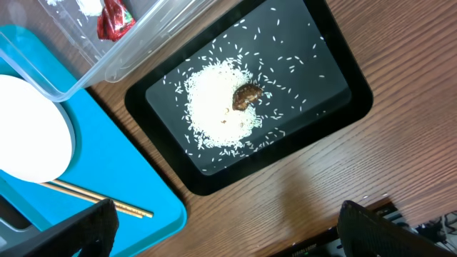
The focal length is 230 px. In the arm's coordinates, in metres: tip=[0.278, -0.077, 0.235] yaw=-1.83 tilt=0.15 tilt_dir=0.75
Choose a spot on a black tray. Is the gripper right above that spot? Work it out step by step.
Black tray: pixel (338, 103)
Spot straight below the gripper: (249, 97)
Gap right in the picture ≈ 0.117 m
Gap up in the picture ≈ -0.008 m
Picture right, in the arm's axes = (cos(yaw), sin(yaw)) = (cos(-1.83), sin(-1.83)) = (-0.256, -0.967)
Picture up, in the arm's axes = (-sin(yaw), cos(yaw)) = (0.967, -0.256)
Move = gap right · picture right + gap up · picture up = 0.117 · (-0.256, -0.967) + (-0.008) · (0.967, -0.256) = (-0.038, -0.111) m
Target = tip + move = (0.278, -0.077) + (-0.038, -0.111) = (0.240, -0.188) m
Length of the move = √((-0.038)² + (-0.111)²) = 0.117 m
Lined up (within 0.02 m)? 0.117 ≥ 0.02, so no
